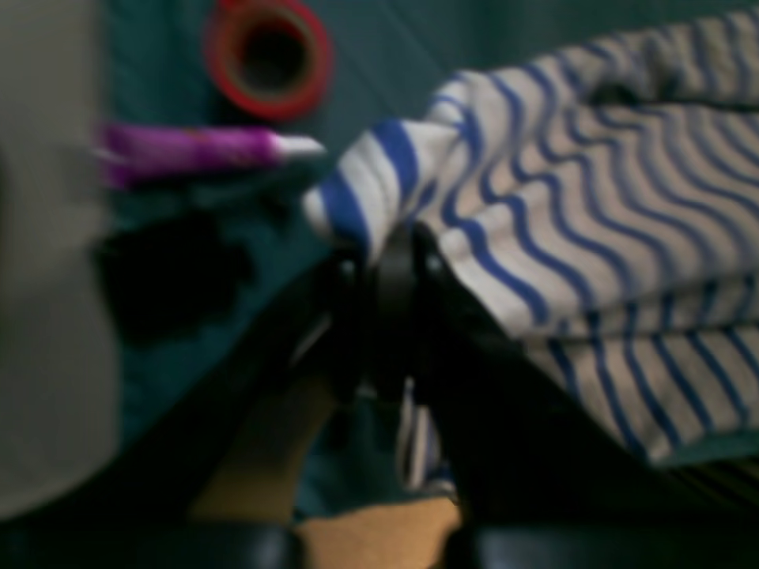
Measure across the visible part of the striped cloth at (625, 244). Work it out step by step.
Actual size ≈ 19.6 cm
Edges: (576, 46), (676, 450)
Size in pixels = sqrt((676 - 576)^2 + (450 - 46)^2) = 416 px
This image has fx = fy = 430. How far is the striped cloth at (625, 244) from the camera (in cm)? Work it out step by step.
Distance = focal length * actual size / size in pixels = 430 * 19.6 / 416 = 20.3 cm
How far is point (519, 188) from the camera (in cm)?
18.5
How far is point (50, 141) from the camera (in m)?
0.173
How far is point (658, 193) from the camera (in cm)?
19.0
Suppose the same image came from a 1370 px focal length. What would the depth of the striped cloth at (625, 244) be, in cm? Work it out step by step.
Distance = focal length * actual size / size in pixels = 1370 * 19.6 / 416 = 64.5 cm
